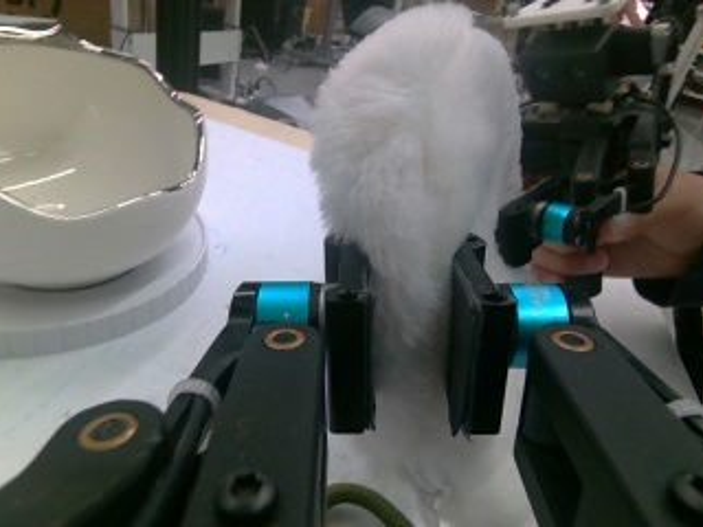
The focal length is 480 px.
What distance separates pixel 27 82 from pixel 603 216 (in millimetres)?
291

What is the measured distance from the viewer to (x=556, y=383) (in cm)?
6.5

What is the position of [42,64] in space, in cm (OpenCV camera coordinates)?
(-15.5, -10.0, 23.9)

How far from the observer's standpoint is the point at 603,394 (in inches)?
2.42

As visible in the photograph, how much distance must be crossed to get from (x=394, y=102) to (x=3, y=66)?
0.743 ft

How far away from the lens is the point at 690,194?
0.874ft

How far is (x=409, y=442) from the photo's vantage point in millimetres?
122

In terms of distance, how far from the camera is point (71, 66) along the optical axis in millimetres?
247

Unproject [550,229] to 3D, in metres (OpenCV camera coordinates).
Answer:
(0.096, -0.016, 0.229)

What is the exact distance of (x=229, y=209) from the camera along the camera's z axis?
35.8cm

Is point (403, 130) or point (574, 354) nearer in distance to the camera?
point (574, 354)

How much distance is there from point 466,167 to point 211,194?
304mm

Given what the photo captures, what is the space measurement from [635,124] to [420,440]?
21.6 cm

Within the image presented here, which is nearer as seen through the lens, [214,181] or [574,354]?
[574,354]

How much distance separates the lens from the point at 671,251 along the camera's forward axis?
0.934 feet

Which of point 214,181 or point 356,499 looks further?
point 214,181

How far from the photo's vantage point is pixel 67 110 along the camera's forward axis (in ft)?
0.85

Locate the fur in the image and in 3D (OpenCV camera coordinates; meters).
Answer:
(420, 165), at (0.014, -0.020, 0.097)
